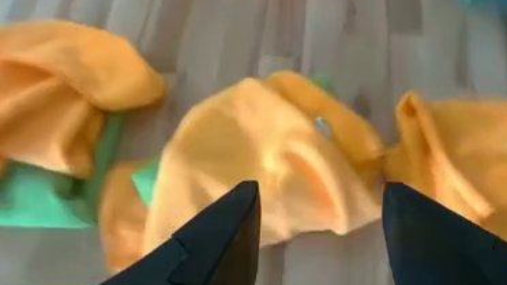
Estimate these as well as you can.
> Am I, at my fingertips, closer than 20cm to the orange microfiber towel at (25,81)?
No.
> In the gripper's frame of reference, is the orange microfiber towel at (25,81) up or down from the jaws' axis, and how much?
Down 4.0cm.
